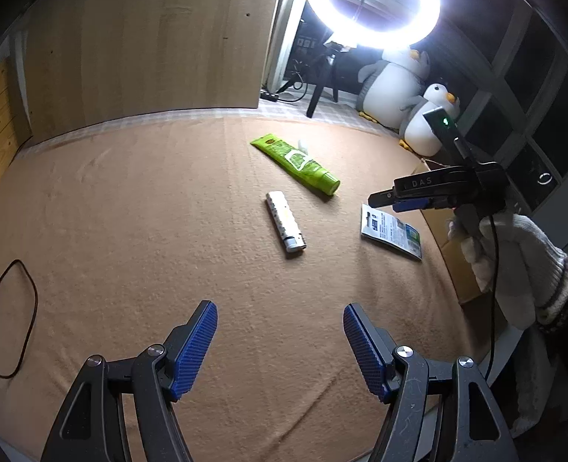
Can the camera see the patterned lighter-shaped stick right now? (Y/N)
Y.

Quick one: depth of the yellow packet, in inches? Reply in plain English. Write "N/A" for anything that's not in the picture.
N/A

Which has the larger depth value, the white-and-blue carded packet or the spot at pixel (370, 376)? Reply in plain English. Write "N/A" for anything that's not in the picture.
Of the white-and-blue carded packet and the spot at pixel (370, 376), the more remote from the camera is the white-and-blue carded packet.

